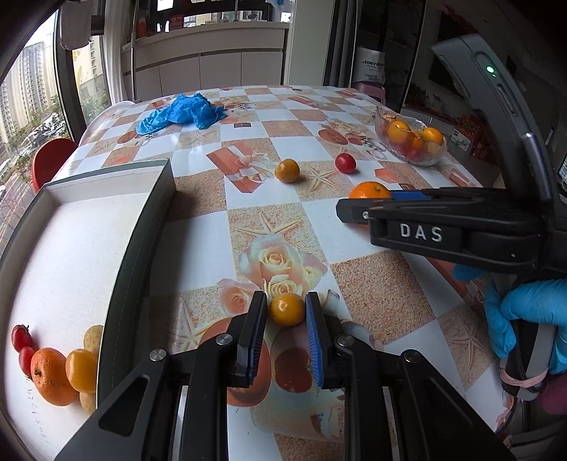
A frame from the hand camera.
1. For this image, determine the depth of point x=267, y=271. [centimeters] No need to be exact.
It's 14 centimeters away.
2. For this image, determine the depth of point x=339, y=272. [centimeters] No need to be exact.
It's 15 centimeters away.
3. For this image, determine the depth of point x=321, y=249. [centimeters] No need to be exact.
It's 16 centimeters away.
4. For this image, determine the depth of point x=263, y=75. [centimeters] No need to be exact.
It's 122 centimeters away.
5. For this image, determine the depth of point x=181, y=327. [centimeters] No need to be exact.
It's 11 centimeters away.
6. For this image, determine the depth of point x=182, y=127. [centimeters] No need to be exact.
It's 29 centimeters away.
